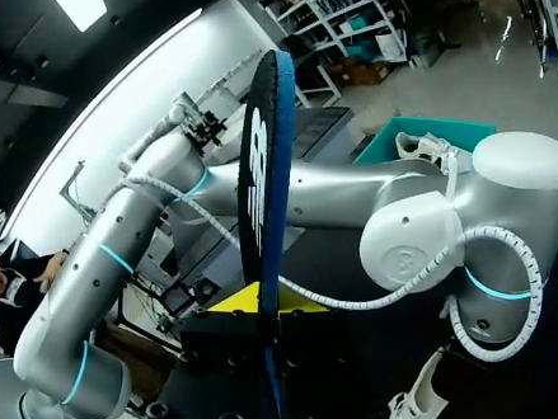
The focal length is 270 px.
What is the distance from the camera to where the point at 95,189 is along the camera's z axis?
386.5cm

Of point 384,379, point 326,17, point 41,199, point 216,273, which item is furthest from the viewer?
point 41,199

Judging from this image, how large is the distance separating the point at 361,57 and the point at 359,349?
12.853 ft

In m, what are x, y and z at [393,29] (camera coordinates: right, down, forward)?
(1.460, -2.193, 2.548)

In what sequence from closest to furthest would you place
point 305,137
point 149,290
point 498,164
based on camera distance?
point 498,164 < point 305,137 < point 149,290

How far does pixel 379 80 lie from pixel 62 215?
5665 millimetres

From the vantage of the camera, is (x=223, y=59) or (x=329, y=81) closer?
(x=329, y=81)

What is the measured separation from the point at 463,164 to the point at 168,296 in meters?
1.991

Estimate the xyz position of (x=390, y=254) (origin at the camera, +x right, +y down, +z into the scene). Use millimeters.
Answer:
(100, 42, 223)

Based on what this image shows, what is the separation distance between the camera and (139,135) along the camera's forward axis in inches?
153.87

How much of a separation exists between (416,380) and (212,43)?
16.263 feet

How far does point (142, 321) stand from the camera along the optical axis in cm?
273.0

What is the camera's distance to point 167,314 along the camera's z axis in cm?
190.5

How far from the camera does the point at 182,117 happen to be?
1.425 meters

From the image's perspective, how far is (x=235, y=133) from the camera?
1.940m

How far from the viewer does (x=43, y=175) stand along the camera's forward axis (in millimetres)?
3402

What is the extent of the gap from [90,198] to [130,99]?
6.147 feet

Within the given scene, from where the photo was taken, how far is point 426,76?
2.477m

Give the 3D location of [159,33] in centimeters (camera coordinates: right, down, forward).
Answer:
(-201.3, -292.4, 344.6)

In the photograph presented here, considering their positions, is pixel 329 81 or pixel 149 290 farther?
pixel 329 81

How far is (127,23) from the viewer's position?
3.131 meters

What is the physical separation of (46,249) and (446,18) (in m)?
8.662

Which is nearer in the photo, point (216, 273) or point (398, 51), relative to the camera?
point (216, 273)
